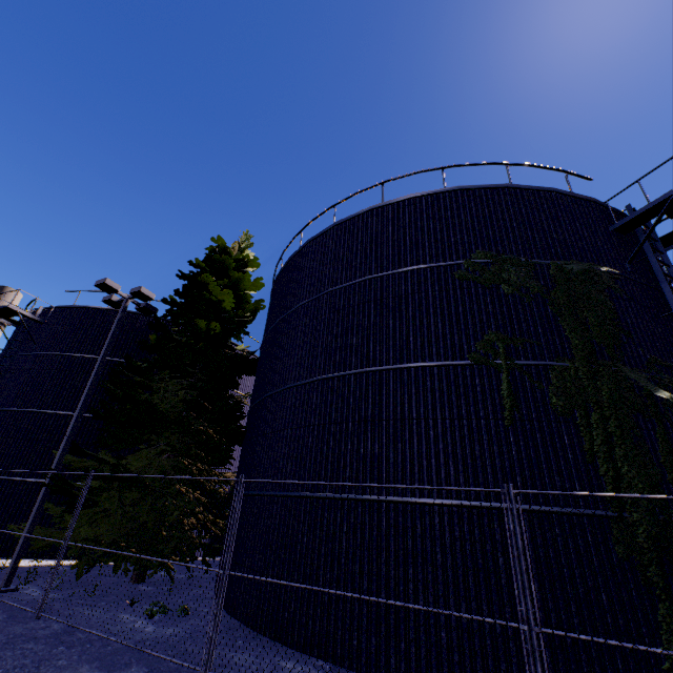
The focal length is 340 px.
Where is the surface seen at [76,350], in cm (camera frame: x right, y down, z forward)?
(-1418, 77, 1833)

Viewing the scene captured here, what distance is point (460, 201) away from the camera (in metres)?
10.7

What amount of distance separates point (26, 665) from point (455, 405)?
9.14m

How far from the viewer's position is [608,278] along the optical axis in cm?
930

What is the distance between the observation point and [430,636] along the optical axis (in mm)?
6062

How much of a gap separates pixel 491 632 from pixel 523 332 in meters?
6.12

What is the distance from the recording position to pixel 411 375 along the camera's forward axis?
845cm

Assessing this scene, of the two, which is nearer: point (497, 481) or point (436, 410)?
point (497, 481)

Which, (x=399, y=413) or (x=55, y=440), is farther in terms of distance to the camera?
(x=55, y=440)

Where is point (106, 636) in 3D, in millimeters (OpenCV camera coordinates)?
(-4572, 5973, 6695)

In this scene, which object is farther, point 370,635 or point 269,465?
point 269,465

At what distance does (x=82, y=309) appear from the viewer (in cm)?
1950

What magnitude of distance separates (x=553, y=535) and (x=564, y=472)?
1221mm

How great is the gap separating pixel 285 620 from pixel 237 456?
14.7m

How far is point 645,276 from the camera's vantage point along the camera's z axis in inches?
396

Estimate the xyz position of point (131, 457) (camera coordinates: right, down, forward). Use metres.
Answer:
(-7.79, 4.63, 12.82)

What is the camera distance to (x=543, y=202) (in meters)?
10.5

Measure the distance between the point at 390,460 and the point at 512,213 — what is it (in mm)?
8093

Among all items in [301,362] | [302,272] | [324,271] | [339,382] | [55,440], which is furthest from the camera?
[55,440]

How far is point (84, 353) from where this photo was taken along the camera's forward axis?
18.3 metres

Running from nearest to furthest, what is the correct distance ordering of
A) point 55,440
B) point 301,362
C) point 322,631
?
1. point 322,631
2. point 301,362
3. point 55,440

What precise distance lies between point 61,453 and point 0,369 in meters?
12.6

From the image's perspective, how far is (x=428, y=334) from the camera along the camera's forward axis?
8805 millimetres
